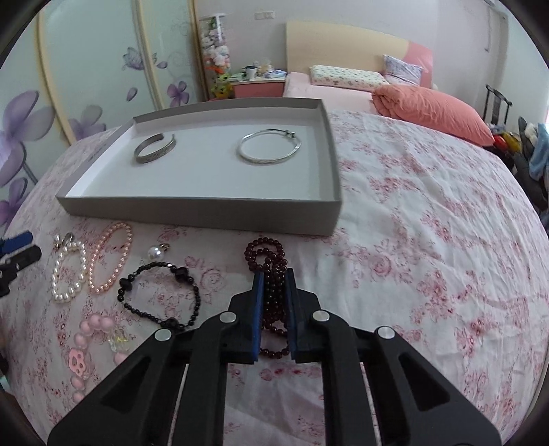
Which has more distance from the camera: the surface at (248, 126) or the surface at (419, 345)?
(1) the surface at (248, 126)
(2) the surface at (419, 345)
=> 1
Between the surface at (274, 378) and the surface at (203, 252), how far is it?
(1) 7 cm
(2) 10 cm
(3) 3 cm
(4) 5 cm
=> 2
Which has the larger depth value, the surface at (299, 153) or the surface at (203, 252)?
(1) the surface at (203, 252)
(2) the surface at (299, 153)
=> 2
Between the surface at (274, 378) and the surface at (329, 223), which is nearer the lens?
(1) the surface at (329, 223)
(2) the surface at (274, 378)
=> 2
If I'm looking through this camera, how far away is the surface at (233, 77)?
(1) 156 cm
(2) 33 cm
(3) 72 cm
=> 1
